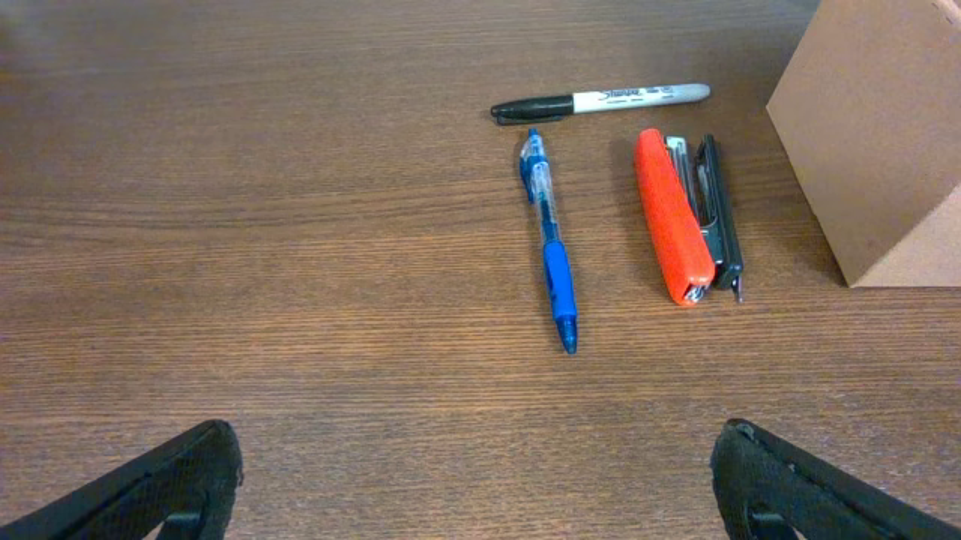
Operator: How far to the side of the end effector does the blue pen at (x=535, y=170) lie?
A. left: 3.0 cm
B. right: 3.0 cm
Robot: B
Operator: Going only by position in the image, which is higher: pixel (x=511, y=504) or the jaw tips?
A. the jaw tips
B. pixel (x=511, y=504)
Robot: A
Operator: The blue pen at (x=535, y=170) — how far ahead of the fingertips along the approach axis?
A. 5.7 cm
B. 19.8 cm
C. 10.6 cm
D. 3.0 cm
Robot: B
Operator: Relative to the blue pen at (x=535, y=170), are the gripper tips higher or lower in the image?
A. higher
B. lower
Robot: B
